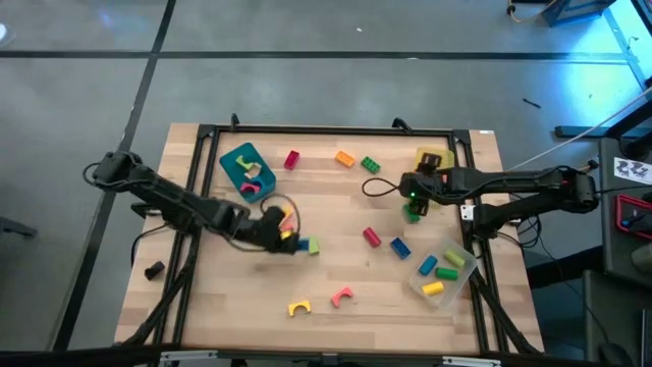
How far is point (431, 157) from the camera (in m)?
0.900
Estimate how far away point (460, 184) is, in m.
0.745
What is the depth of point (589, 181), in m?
0.697
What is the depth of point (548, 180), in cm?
68.0
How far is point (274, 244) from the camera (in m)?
0.826
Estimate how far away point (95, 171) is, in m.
0.686
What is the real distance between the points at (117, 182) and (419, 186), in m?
0.670
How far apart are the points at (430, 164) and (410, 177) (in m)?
0.130
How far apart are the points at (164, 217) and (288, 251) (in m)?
0.383
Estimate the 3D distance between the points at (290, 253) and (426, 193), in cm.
36.2
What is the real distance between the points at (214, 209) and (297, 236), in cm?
20.5
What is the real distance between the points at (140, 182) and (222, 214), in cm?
17.8
